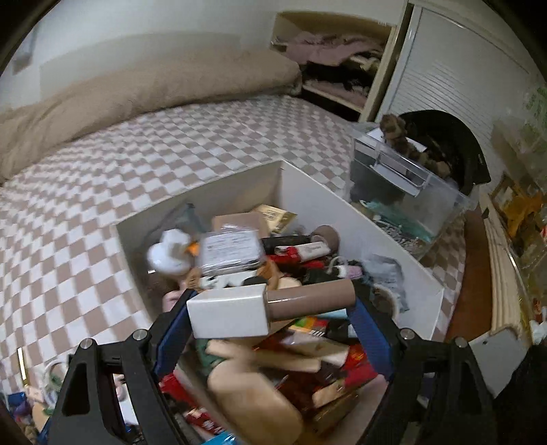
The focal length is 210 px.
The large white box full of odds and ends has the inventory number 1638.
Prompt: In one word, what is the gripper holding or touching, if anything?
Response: Bottle

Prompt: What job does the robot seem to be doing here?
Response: Sorting small items with a box

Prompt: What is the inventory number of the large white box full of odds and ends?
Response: 1638

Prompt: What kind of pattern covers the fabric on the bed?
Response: It has a checkered pattern of light and brownish squares.

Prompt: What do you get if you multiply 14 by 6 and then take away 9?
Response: You get 75, because 14 times 6 is 84 and 84 minus 9 is 75.

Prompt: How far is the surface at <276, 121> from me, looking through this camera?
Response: roughly 719 millimeters

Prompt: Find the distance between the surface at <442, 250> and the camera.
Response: roughly 392 millimeters

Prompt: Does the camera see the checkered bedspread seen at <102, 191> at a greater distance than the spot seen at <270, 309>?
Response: yes

